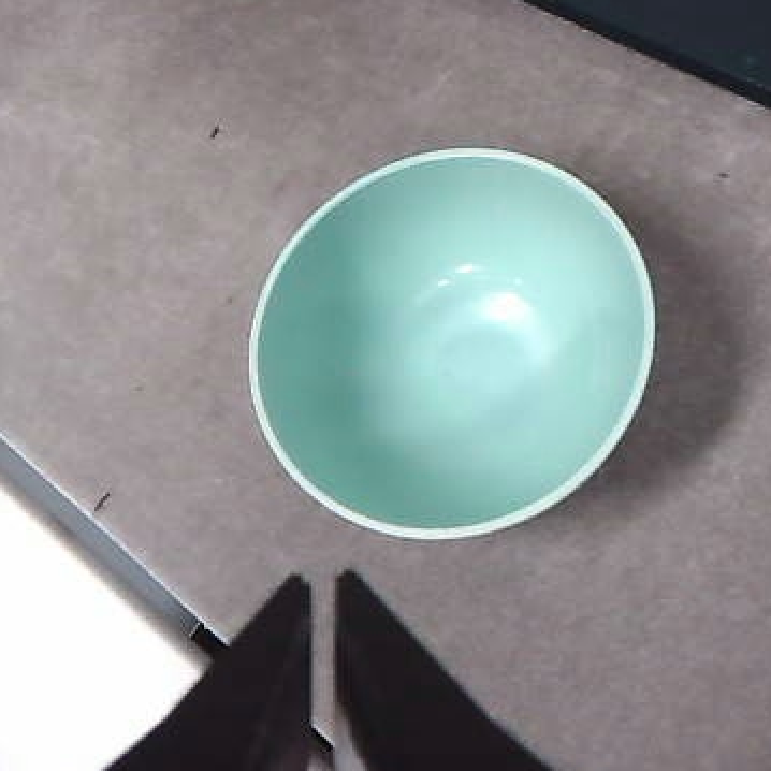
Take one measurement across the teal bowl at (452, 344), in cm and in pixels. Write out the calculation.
Actual size ~ 12.4 cm
Edge pixels: (305, 490), (598, 197)
Apparent size = sqrt((598 - 305)**2 + (490 - 197)**2) = 414 px
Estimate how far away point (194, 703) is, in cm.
8.9
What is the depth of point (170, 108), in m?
0.412
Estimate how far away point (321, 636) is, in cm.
32.3
